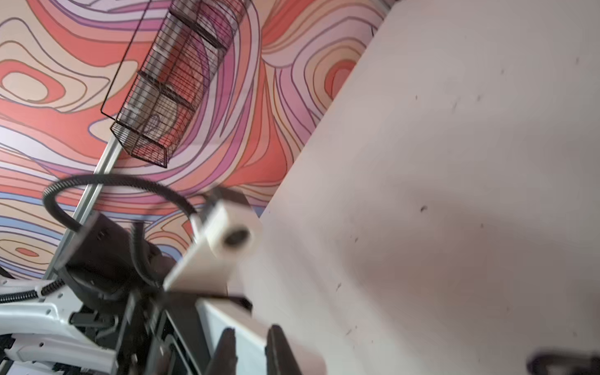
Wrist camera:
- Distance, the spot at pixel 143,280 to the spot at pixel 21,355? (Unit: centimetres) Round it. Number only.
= 30
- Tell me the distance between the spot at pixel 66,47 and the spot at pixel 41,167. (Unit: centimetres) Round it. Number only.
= 26
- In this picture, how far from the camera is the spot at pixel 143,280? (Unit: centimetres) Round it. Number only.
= 19
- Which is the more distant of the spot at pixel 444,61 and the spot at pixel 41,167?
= spot at pixel 41,167
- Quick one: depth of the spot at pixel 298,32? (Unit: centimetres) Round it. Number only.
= 65
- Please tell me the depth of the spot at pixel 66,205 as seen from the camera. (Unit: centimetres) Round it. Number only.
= 57
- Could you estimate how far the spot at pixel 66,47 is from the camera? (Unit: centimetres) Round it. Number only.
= 48
